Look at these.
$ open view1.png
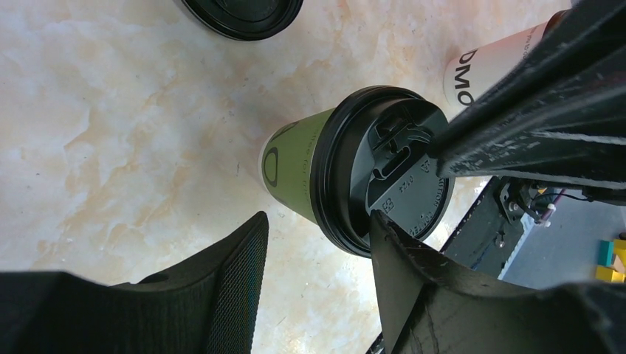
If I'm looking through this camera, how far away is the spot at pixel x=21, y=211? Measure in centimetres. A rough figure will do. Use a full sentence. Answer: The distance between the camera and the spot at pixel x=21, y=211 comes out to 17 cm.
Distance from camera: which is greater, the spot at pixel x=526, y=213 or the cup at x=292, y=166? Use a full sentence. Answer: Ranking the spot at pixel x=526, y=213 and the cup at x=292, y=166 by depth, the farther comes out as the spot at pixel x=526, y=213.
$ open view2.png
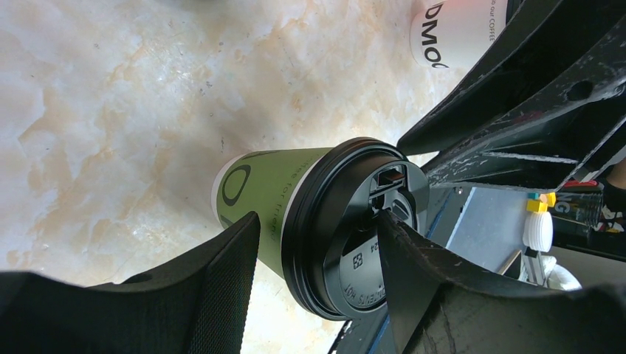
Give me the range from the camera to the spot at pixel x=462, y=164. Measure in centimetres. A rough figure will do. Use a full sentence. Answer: The camera is separated from the spot at pixel x=462, y=164 by 16 cm.
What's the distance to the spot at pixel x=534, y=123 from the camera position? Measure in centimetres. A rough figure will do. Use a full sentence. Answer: In this image, the depth of the spot at pixel x=534, y=123 is roughly 14 cm.
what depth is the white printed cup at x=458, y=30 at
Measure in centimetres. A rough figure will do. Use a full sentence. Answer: Relative to the camera, the white printed cup at x=458, y=30 sits at a depth of 31 cm.
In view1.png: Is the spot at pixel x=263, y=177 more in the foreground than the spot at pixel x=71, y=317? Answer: No
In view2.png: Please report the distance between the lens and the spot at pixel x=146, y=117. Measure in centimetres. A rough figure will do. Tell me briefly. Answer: The depth of the spot at pixel x=146, y=117 is 18 cm.
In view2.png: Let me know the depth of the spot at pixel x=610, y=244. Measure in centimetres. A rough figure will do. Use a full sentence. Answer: Along the camera's viewing axis, the spot at pixel x=610, y=244 is 395 cm out.
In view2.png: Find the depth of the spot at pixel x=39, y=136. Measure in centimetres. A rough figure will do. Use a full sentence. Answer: The spot at pixel x=39, y=136 is at a depth of 15 cm.
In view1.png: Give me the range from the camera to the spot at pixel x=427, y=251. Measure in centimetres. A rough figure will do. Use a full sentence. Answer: The spot at pixel x=427, y=251 appears at a camera distance of 10 cm.
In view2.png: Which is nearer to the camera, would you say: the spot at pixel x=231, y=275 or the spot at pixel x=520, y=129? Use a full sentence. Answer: Measured from the camera, the closer of the spot at pixel x=231, y=275 and the spot at pixel x=520, y=129 is the spot at pixel x=231, y=275.
